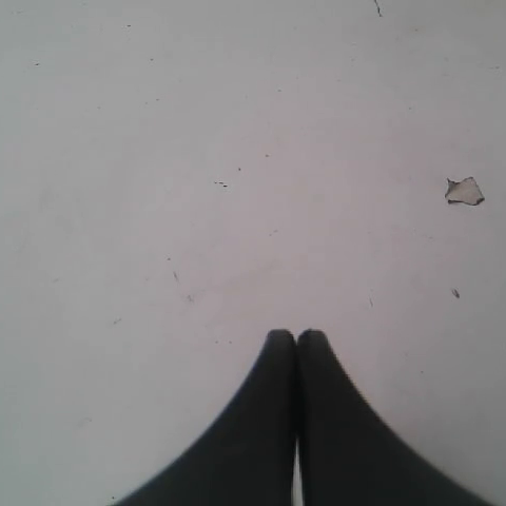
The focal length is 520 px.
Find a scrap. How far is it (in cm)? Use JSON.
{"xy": [464, 192], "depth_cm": 29.3}
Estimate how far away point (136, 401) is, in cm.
22.5
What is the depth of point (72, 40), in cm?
42.8
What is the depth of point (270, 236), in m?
0.28
